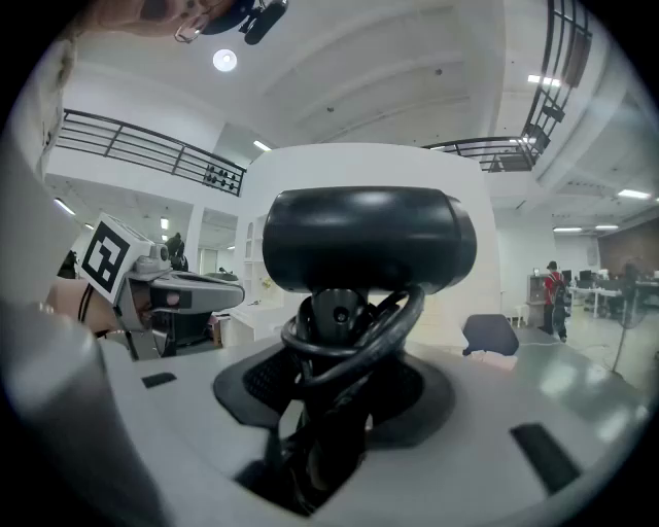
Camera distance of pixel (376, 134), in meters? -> 3.889 meters, roughly.
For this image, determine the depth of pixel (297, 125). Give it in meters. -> Estimated at 3.706 meters.
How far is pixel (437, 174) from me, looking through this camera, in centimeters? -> Depth: 101.8 centimeters.
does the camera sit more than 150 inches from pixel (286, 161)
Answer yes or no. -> no
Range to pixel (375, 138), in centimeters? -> About 397.5 centimeters from the camera.
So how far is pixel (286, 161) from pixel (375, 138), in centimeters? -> About 348.6 centimeters apart.
